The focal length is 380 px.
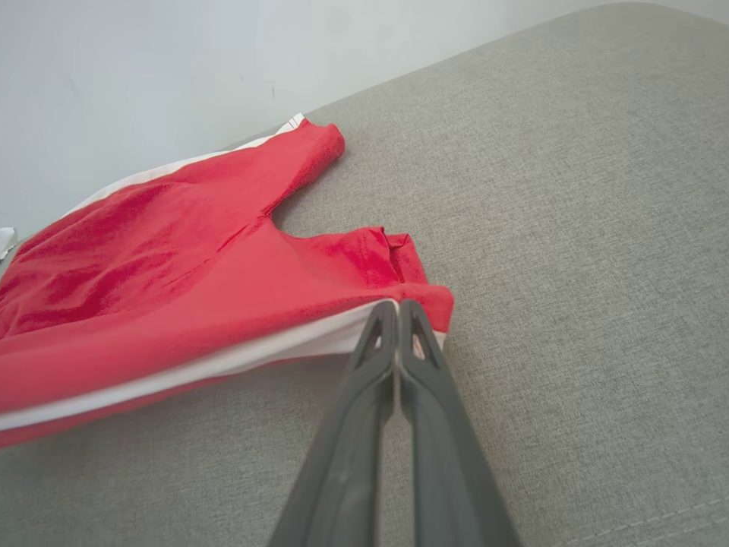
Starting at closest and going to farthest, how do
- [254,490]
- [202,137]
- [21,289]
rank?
[254,490]
[21,289]
[202,137]

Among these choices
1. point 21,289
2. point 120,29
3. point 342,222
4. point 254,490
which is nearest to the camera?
point 254,490

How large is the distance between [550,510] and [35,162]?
0.86m

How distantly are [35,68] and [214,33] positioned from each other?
0.27 metres

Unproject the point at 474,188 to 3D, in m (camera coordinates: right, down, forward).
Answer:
(0.072, -0.056, 0.238)

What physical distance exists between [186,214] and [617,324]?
298 millimetres

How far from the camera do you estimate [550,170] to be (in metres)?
0.22

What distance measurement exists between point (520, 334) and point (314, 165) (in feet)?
0.69

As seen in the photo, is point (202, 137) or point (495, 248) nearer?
point (495, 248)

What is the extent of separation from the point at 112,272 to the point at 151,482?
14.6cm

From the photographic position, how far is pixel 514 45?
37.5cm

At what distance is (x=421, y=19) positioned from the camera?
53.2cm

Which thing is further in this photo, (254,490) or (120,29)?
(120,29)

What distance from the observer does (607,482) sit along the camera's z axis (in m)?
0.13

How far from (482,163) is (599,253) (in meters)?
0.10

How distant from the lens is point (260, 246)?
223mm

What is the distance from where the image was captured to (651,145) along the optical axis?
0.680 feet

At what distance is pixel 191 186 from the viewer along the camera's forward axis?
33.0 cm

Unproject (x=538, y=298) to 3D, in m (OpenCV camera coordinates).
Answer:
(0.086, 0.013, 0.177)

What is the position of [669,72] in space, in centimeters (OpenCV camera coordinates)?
(22.9, -15.2, 24.9)

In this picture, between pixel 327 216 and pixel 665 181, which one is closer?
pixel 665 181

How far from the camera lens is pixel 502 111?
0.933 feet

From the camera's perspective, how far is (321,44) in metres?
0.55
